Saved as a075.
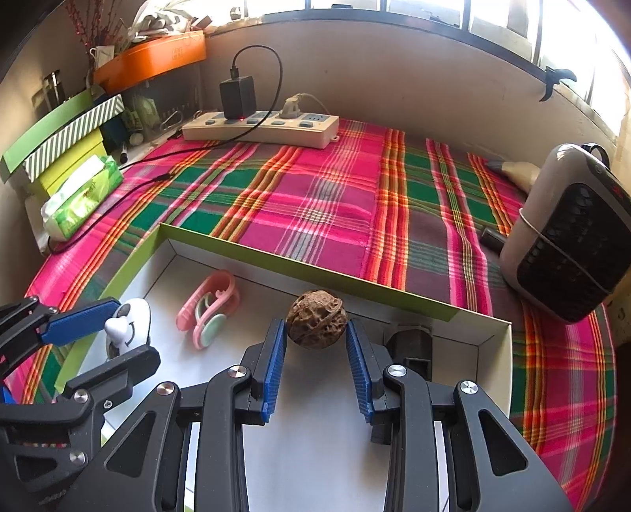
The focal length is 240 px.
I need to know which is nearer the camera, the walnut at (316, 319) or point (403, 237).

The walnut at (316, 319).

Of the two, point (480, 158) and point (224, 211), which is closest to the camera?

Point (224, 211).

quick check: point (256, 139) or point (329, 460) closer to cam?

Point (329, 460).

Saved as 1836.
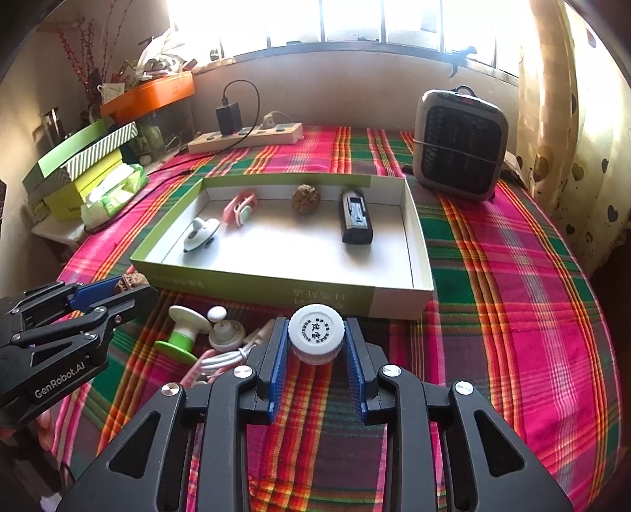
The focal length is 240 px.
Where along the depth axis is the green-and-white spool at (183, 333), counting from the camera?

0.138 m.

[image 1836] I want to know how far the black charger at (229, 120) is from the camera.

0.419 m.

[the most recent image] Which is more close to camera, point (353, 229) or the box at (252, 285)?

The box at (252, 285).

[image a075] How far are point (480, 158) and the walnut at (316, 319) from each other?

0.398 m.

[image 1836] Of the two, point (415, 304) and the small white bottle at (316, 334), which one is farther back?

Point (415, 304).

